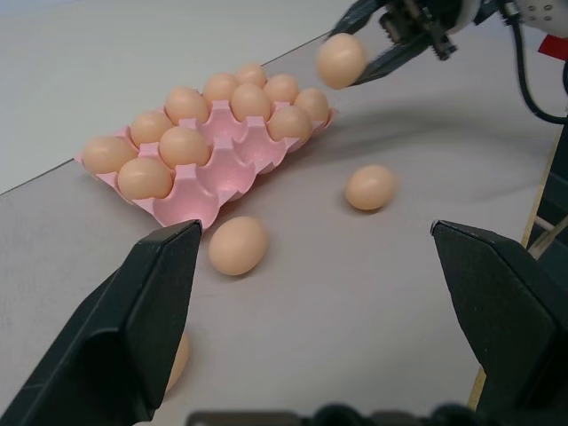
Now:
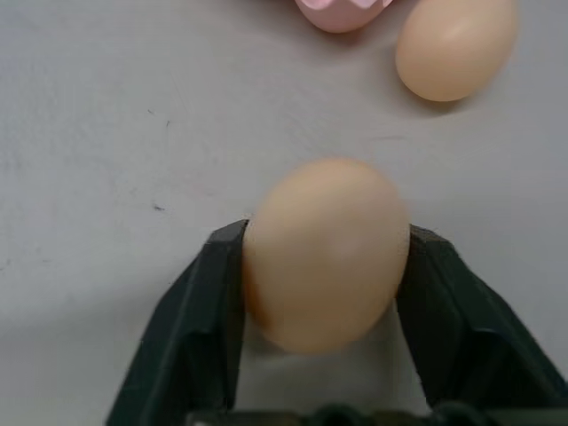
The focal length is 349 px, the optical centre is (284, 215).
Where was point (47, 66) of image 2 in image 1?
[32, 266]
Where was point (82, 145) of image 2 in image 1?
[44, 309]
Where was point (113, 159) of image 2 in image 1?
[59, 316]
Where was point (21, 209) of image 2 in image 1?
[9, 345]
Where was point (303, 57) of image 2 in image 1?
hidden
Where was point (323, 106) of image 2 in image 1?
hidden
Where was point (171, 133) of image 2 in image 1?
hidden
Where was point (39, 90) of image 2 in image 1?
[26, 281]
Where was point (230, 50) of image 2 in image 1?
[128, 250]
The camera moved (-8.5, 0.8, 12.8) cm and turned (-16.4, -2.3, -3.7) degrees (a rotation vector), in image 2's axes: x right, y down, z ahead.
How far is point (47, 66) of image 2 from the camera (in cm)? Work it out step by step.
Match in image 1: (32, 266)
Lens distortion: small
Without the rotation = (32, 266) rotated by (16.4, 2.3, 3.7) degrees = (52, 150)
Shift in y = 150 − 66 = 84 px
Pixels from centre = 150 − 215 = -65 px
Depth = (focal length × move down − pixels from centre × move ahead) ÷ shift = (349 × 0.8 − (-65) × 12.8) ÷ 84 = (279.2 − (-832)) ÷ 84 = 1111.2 ÷ 84 = 13.2 cm
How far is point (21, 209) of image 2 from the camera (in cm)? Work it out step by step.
Match in image 1: (9, 345)
Lens distortion: too large to triangulate
Depth ≈ 10.1 cm
